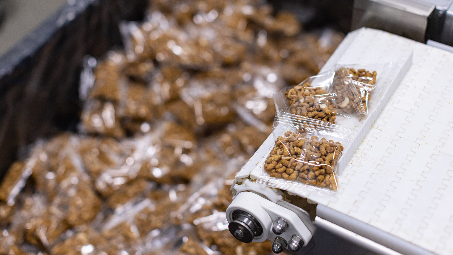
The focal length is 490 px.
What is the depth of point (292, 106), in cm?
60.8
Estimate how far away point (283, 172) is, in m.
0.56
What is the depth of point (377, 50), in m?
0.68
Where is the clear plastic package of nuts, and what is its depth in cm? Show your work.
Pixel: (304, 154)
Edges: (267, 183), (339, 126)
Apparent span = √((339 − 267)² + (183 − 126)²) = 92 px
Actual span ≈ 10.5 cm
Distance = focal length × actual span ÷ apparent span = 490 × 10.5 ÷ 92 = 55.9 cm
